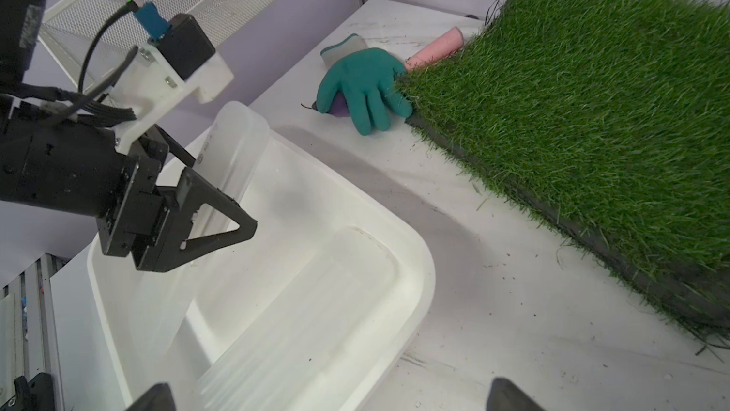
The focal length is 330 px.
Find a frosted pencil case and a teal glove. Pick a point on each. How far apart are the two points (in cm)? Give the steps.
Frosted pencil case: at (236, 150), depth ≈ 25.5 cm
Teal glove: at (362, 80), depth ≈ 44.7 cm
Difference in the image plane ≈ 17.3 cm
Depth difference = 44.7 − 25.5 = 19.2 cm
Total distance = √(difference in the image plane² + depth difference²) = √(17.3² + 19.2²) = 25.8 cm
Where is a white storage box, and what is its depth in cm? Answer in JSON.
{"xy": [420, 251], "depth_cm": 24.3}
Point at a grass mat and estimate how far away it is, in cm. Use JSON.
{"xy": [620, 130], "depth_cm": 29.0}
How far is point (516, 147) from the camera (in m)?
0.32
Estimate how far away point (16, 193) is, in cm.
18.2
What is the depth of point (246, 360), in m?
0.31
